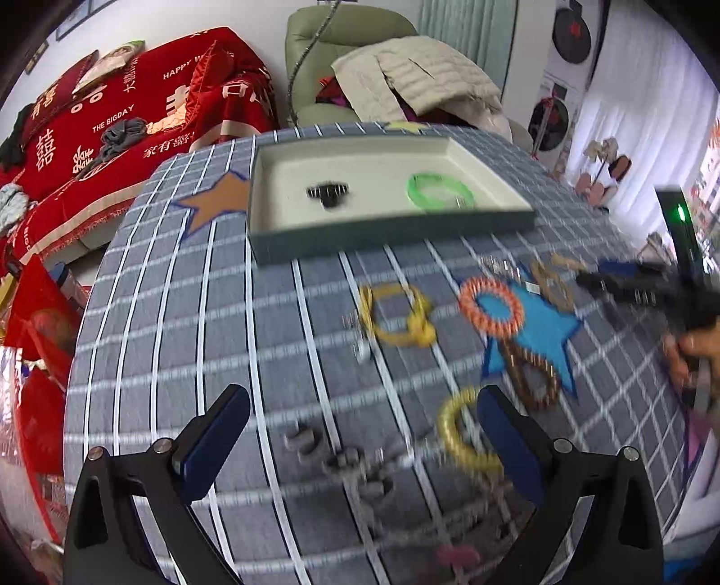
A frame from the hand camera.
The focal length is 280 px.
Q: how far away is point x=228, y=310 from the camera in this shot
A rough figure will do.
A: Approximately 19 cm.
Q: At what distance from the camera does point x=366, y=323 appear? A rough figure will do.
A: Approximately 18 cm.
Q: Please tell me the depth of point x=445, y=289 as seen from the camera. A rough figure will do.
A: Approximately 21 cm.
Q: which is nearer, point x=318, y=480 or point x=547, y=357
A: Point x=318, y=480.
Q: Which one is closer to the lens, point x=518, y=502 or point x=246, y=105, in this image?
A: Point x=518, y=502.
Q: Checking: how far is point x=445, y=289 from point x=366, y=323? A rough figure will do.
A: Approximately 7 cm.
